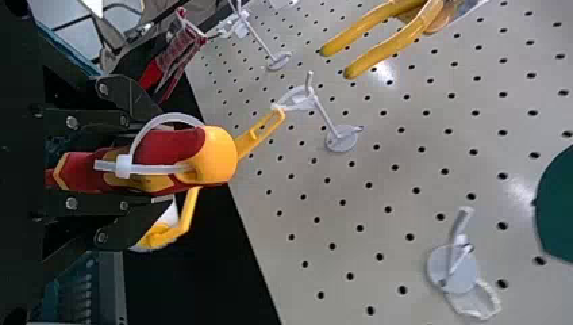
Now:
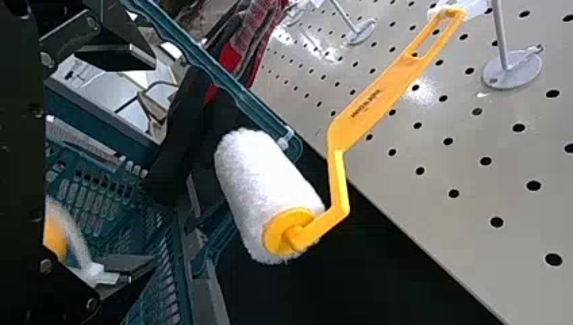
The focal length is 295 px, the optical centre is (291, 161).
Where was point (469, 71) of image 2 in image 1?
[323, 128]
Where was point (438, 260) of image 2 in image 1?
[255, 253]
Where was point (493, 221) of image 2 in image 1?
[291, 236]
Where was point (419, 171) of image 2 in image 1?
[270, 191]
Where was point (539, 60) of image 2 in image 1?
[356, 137]
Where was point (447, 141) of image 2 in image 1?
[292, 175]
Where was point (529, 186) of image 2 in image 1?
[316, 219]
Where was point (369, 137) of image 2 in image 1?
[252, 155]
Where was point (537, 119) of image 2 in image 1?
[337, 178]
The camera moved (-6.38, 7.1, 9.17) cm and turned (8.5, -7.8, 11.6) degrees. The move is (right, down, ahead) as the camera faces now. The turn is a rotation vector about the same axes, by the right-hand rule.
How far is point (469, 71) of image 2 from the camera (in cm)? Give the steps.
Match in image 1: (323, 128)
Lens distortion: small
With the camera's turn undone = (323, 128) rotated by (-8.5, 7.8, -11.6) degrees = (361, 161)
Parallax in x = 361 - 469 = -108 px
Pixels from centre = 361 - 291 = 70 px
Depth = (focal length × move right - pixels from centre × move ahead) / parallax = (295 × (-6.38) - 70 × 9.17) / (-108) = (-1882.1 - 641.9) / (-108) = -2524 / (-108) = 23.4 cm
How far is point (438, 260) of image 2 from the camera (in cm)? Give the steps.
Match in image 1: (255, 253)
Lens distortion: small
With the camera's turn undone = (255, 253) rotated by (-8.5, 7.8, -11.6) degrees = (319, 305)
Parallax in x = 319 - 438 = -119 px
Pixels from centre = 319 - 291 = 28 px
Depth = (focal length × move right - pixels from centre × move ahead) / parallax = (295 × (-6.38) - 28 × 9.17) / (-119) = (-1882.1 - 256.76) / (-119) = -2138.86 / (-119) = 18.0 cm
